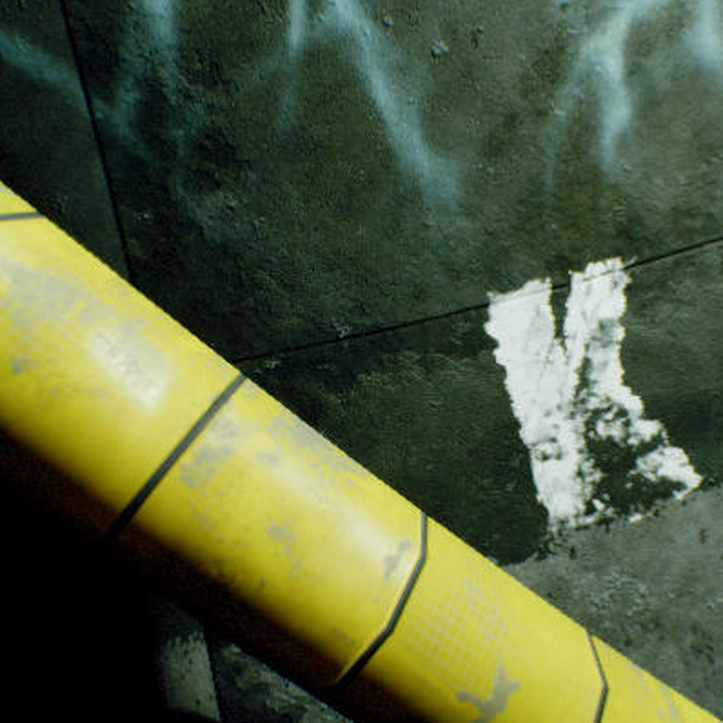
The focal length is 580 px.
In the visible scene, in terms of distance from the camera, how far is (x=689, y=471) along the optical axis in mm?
2193

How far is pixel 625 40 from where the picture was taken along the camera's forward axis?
2.18m

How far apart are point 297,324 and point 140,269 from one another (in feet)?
1.90

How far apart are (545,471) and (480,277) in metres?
0.80

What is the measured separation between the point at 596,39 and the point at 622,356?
1191 millimetres

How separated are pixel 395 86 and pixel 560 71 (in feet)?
2.08

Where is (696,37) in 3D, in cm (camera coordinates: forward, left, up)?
(218, -125, 120)

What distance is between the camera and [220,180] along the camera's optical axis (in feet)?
6.93

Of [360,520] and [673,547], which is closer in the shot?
[360,520]

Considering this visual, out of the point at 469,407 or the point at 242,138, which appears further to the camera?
the point at 469,407

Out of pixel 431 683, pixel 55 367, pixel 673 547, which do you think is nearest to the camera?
pixel 55 367

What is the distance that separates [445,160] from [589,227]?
64 centimetres

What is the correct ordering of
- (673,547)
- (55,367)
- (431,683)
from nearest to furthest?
(55,367) < (431,683) < (673,547)

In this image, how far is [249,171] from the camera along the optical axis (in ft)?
6.98

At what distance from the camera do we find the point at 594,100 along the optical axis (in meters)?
2.24

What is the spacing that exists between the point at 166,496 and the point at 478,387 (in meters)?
1.52

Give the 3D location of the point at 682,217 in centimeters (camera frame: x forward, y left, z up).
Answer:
(231, -128, 57)

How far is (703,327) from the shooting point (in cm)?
228

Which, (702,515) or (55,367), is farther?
(702,515)

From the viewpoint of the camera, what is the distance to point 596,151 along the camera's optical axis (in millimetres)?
2284

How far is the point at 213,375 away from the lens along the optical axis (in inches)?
43.3

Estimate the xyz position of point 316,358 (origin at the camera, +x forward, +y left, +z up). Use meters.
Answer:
(2.22, 0.17, 0.00)

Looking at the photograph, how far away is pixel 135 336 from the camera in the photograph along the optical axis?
40.2 inches
